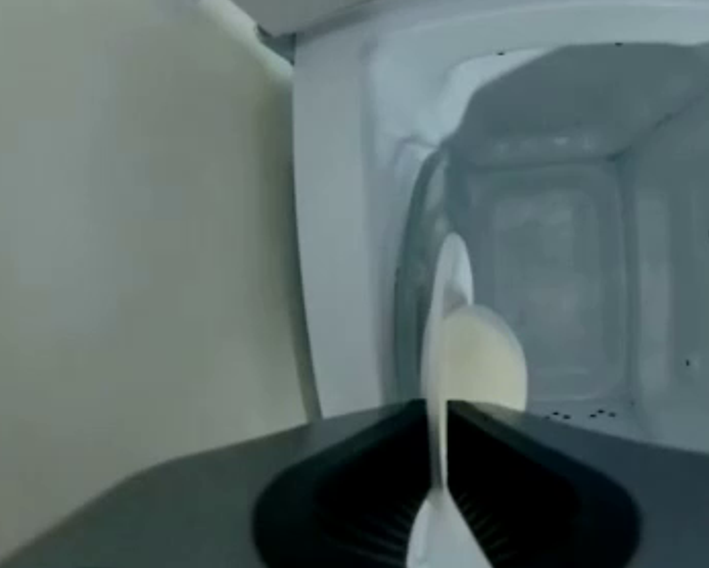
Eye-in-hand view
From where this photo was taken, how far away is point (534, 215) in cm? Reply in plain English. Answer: Maybe 28.0 centimetres.
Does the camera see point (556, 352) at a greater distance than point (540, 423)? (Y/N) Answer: Y
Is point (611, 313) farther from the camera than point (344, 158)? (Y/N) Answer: Y
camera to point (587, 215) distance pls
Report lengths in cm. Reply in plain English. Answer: About 25.7 centimetres from the camera.
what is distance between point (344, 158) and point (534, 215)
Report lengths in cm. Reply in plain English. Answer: It comes to 25.1 centimetres.
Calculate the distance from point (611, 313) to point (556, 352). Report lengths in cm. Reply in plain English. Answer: approx 7.8 centimetres
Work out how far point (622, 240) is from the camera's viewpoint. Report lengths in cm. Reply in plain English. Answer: 24.4 centimetres from the camera.
